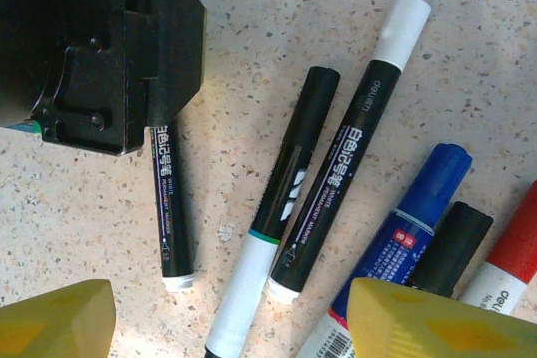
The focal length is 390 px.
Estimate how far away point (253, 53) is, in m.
0.201
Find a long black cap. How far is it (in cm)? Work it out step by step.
Location: (298, 149)
Edge pixels: (265, 235), (326, 68)
Size in the image = sqrt((326 - 265)^2 + (235 - 68)^2) = 178 px
True size: about 7.9 cm
Depth = focal length * true size / size in the image = 390 * 7.9 / 178 = 17.3 cm
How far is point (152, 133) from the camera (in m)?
0.197
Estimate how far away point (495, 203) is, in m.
0.161
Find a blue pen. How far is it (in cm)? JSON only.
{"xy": [403, 239], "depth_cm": 15.3}
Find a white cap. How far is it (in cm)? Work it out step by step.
Location: (400, 29)
Edge pixels: (384, 23), (417, 38)
Size in the image = sqrt((417 - 384)^2 + (38 - 23)^2) = 36 px
True size: about 1.5 cm
Depth = focal length * true size / size in the image = 390 * 1.5 / 36 = 16.2 cm
